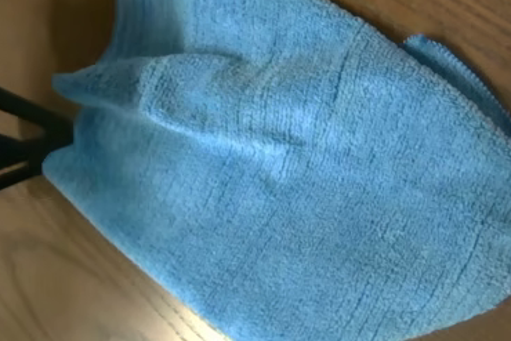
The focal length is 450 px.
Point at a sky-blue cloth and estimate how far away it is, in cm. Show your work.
Pixel: (301, 164)
Edges: (192, 305), (388, 40)
Apparent span = sqrt((388 - 192)^2 + (305 - 40)^2) = 330 px
Actual span: about 19.6 cm
Depth = focal length * actual span / apparent span = 450 * 19.6 / 330 = 26.7 cm
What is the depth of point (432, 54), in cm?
24.2
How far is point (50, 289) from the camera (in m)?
0.35
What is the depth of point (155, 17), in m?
0.31
